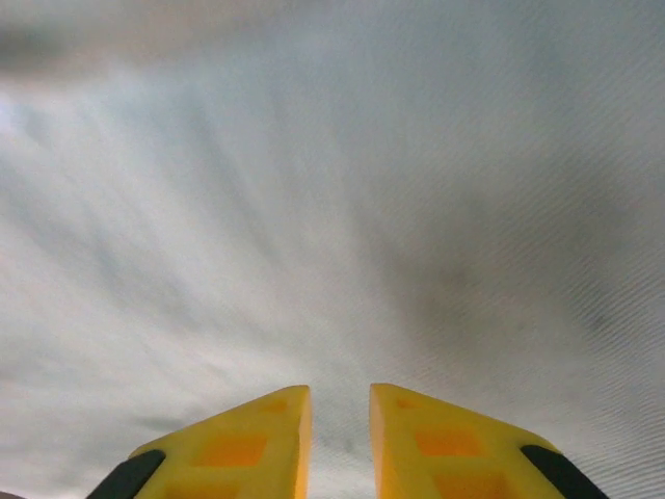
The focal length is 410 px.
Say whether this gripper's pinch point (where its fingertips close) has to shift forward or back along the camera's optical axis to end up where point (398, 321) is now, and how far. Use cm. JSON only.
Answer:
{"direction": "forward", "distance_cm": 2.6}

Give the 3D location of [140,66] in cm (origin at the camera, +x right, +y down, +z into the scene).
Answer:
(-5.5, -5.2, 11.4)

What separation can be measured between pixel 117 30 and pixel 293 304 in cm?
9.4

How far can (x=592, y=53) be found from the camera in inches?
2.96

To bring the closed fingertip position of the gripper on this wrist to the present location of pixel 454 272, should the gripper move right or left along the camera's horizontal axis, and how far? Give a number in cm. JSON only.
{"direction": "right", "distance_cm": 3.0}

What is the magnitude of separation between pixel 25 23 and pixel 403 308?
0.471 ft

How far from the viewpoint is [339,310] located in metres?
0.13

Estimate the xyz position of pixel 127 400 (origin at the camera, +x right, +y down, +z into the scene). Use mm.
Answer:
(-107, 78, 206)

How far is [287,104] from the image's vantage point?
103mm

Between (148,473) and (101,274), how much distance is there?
0.13 m

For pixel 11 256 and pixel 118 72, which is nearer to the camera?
pixel 118 72

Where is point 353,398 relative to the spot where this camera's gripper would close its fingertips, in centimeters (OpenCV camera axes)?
(0.5, 1.6, 4.8)

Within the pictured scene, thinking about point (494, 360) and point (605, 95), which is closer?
point (605, 95)

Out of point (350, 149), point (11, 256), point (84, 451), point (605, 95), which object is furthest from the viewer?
point (84, 451)

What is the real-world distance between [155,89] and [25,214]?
9.9cm

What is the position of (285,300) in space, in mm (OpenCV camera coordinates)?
(-16, 17, 133)

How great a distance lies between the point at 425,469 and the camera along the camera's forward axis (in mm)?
58

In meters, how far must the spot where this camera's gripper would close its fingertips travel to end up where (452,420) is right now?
0.03

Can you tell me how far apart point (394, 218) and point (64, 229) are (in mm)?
136

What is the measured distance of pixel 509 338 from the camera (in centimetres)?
10.8

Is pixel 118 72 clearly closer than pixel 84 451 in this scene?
Yes

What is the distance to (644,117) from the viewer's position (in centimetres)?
7.6

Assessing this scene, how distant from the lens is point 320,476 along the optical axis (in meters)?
0.17

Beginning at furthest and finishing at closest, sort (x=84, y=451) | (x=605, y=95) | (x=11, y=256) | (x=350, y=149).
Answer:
(x=84, y=451)
(x=11, y=256)
(x=350, y=149)
(x=605, y=95)

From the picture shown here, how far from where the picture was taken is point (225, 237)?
13.1cm

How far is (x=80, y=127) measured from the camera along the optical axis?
134mm
